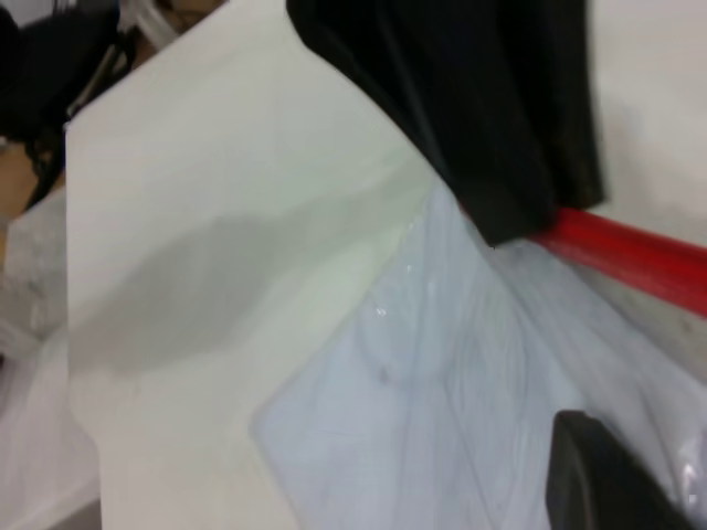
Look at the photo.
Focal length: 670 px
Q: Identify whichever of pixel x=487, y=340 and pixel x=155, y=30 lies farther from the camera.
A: pixel x=155, y=30
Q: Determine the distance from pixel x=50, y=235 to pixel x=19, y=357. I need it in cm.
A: 25.1
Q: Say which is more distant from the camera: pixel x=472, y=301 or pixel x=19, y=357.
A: pixel x=19, y=357
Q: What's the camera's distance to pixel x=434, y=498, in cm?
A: 30.8
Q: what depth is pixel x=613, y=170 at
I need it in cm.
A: 35.7
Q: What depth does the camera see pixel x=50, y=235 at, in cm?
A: 125.6
